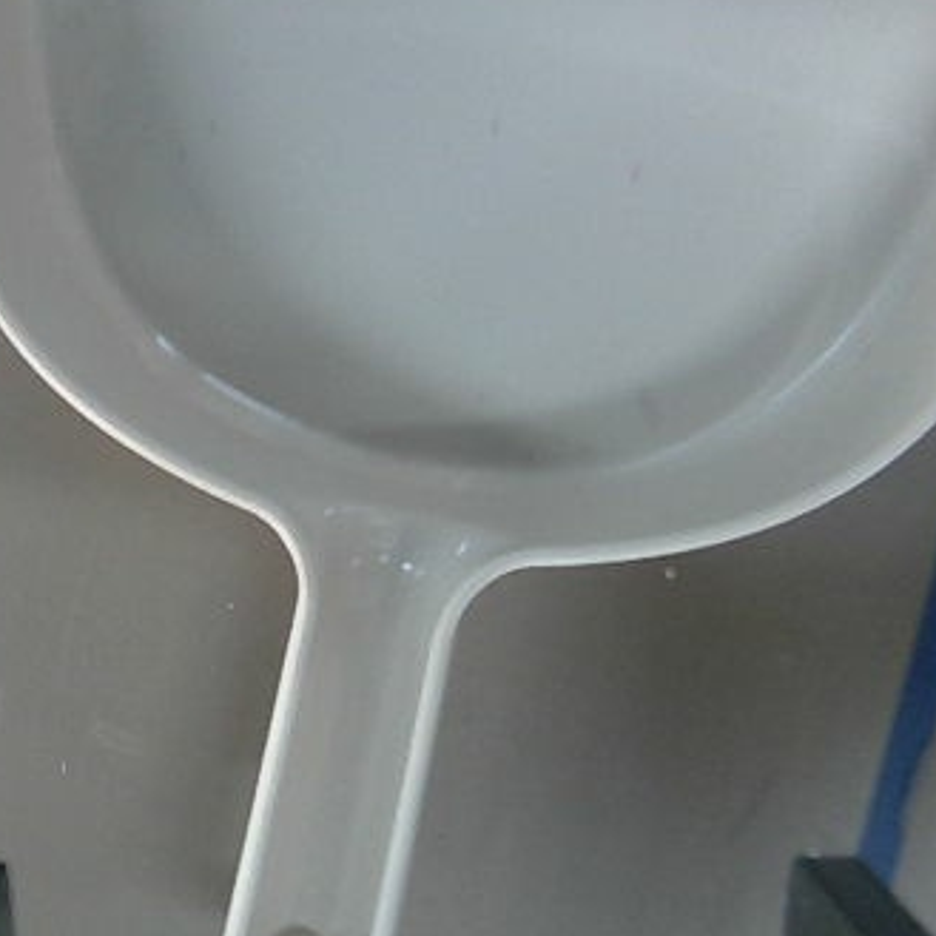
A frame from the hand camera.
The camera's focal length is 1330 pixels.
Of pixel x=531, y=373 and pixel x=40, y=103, pixel x=40, y=103 is higher.
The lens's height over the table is twelve inches.
